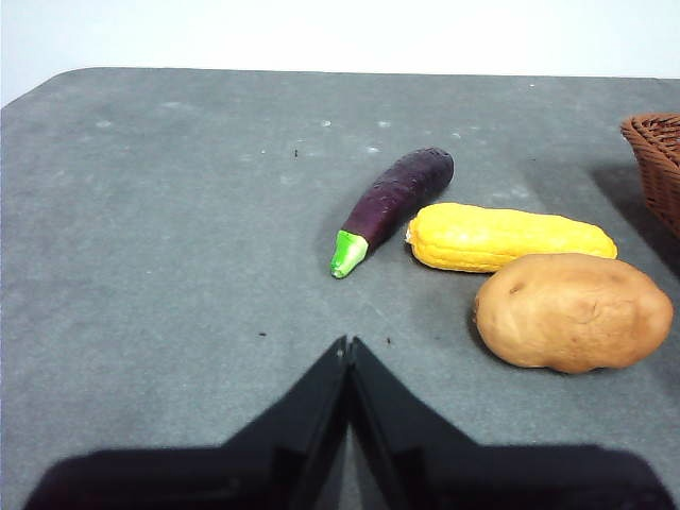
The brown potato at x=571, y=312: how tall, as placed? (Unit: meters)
0.055 meters
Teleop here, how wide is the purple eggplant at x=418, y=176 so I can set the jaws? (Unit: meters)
0.035 meters
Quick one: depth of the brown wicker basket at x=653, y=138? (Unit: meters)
0.356 meters
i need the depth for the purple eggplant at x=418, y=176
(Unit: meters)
0.366 meters
